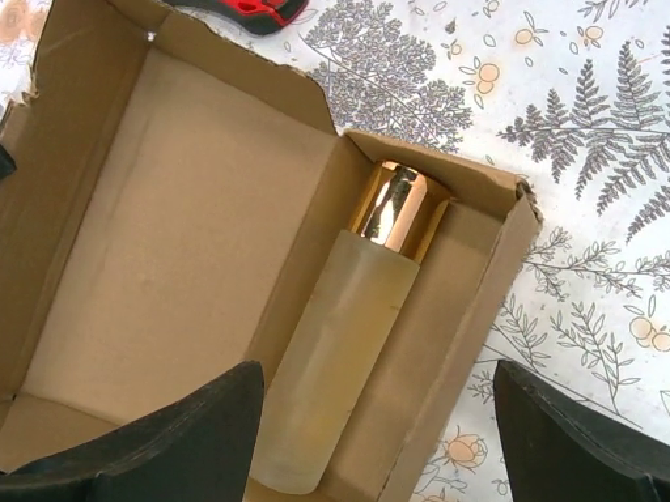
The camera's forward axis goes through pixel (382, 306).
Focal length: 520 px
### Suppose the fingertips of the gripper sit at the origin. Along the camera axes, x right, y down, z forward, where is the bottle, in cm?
-2.0, 1.0, 10.2

